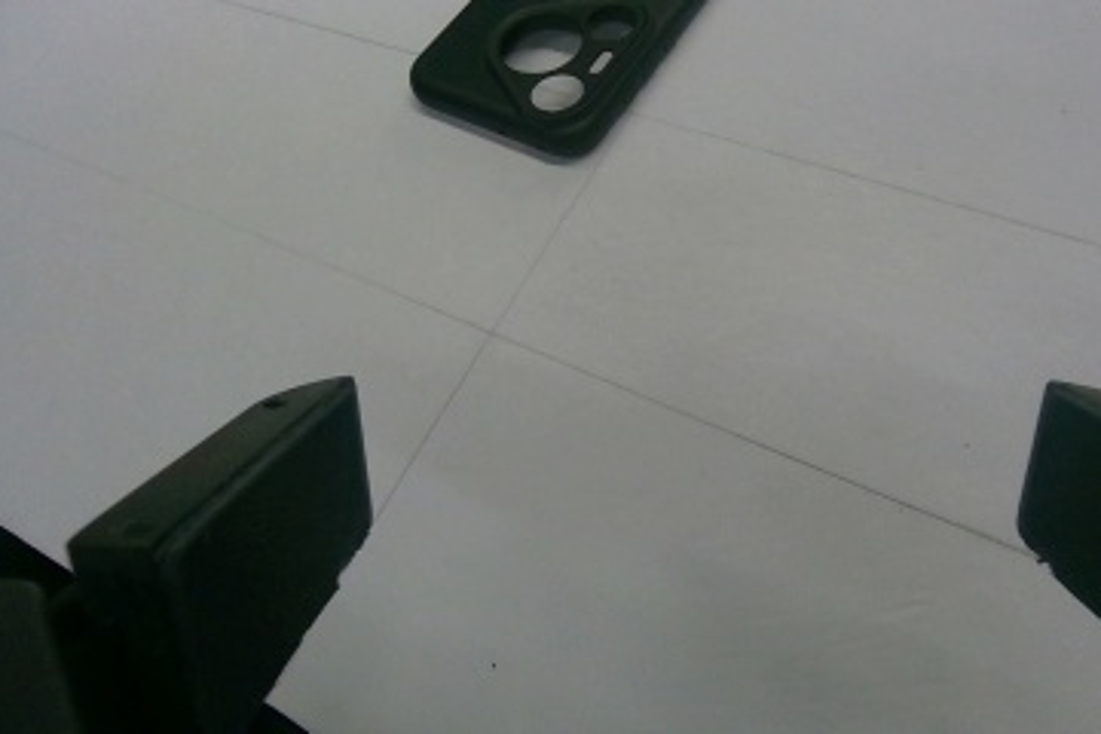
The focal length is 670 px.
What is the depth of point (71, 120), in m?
0.259
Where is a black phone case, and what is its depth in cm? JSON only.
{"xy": [466, 84], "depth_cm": 22.8}
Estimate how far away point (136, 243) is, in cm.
22.9
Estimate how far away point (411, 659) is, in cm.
16.1
